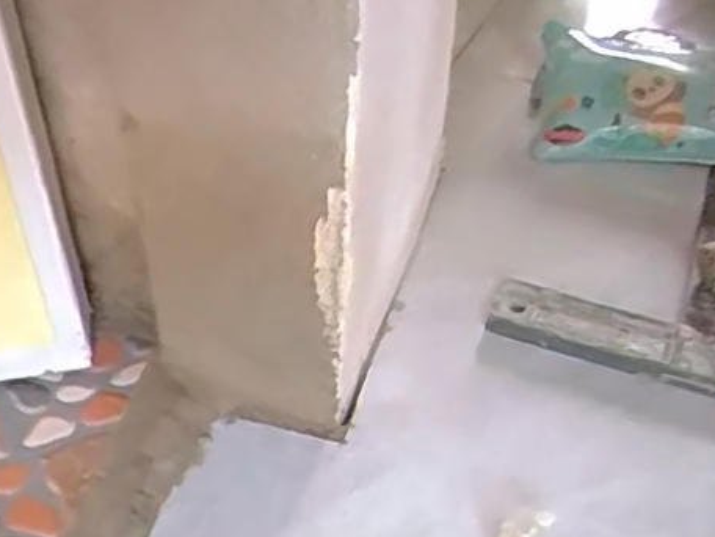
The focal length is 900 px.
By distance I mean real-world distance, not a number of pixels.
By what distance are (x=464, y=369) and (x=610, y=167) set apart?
0.213m

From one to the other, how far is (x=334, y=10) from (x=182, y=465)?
212mm

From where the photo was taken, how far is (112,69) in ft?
1.098

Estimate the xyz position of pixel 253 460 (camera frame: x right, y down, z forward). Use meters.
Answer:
(-0.046, 0.085, 0.402)

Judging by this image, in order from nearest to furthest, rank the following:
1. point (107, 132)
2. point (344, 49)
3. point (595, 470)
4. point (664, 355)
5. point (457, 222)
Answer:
1. point (344, 49)
2. point (107, 132)
3. point (595, 470)
4. point (664, 355)
5. point (457, 222)

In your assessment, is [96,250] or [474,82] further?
[474,82]

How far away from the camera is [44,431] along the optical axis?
1.271 feet

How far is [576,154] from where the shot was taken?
0.589m

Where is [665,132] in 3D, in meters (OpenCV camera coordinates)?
(0.199, -0.088, 0.577)

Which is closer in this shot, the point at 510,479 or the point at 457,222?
the point at 510,479

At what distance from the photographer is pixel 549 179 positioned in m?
0.567

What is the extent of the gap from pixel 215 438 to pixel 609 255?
25.1cm

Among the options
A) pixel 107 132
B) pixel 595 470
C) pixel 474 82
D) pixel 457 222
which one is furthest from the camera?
pixel 474 82

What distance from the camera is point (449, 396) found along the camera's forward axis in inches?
17.15

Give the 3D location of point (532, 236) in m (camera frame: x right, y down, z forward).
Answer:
(0.102, -0.019, 0.523)

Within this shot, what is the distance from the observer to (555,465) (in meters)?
0.403

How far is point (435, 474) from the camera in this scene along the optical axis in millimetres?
398

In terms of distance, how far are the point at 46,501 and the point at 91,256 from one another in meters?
0.121

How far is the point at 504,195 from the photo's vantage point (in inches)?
21.61

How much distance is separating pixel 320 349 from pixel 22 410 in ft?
0.441

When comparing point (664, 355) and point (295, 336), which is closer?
point (295, 336)

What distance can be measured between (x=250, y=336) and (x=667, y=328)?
0.217m

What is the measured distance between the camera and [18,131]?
32.5cm
